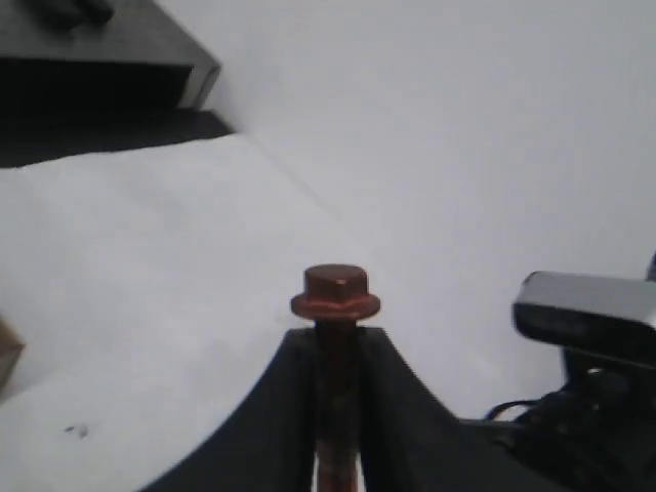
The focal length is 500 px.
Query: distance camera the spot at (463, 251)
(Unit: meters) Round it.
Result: 0.68 meters.
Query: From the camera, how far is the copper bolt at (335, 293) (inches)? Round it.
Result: 4 inches.
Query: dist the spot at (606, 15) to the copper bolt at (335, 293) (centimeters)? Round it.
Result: 57 centimeters.
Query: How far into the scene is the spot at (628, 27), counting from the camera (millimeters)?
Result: 527 millimeters.
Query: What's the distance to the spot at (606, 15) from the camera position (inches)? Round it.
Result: 21 inches.
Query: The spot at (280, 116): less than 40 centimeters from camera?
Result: No.
